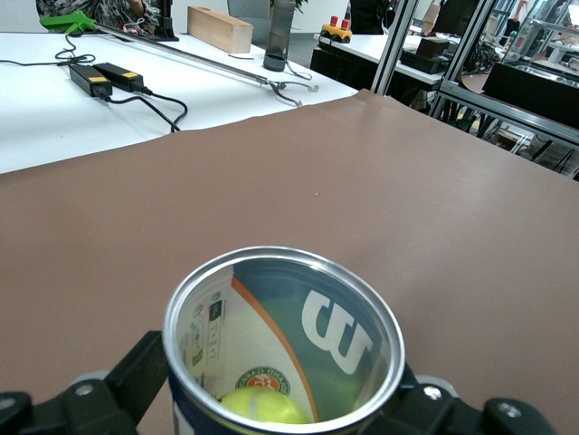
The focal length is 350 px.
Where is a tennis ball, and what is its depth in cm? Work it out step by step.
Location: (262, 403)
Edges: (222, 399), (302, 409)
Size in the image = sqrt((302 - 222)^2 + (409 - 399)^2) = 81 px
True size: about 3.6 cm
Depth = focal length * true size / size in the image = 350 * 3.6 / 81 = 15.6 cm
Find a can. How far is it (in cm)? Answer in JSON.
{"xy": [280, 319], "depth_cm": 16.4}
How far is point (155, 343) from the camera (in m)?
0.139
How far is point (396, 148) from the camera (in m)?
0.800
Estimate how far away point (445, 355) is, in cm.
37.5
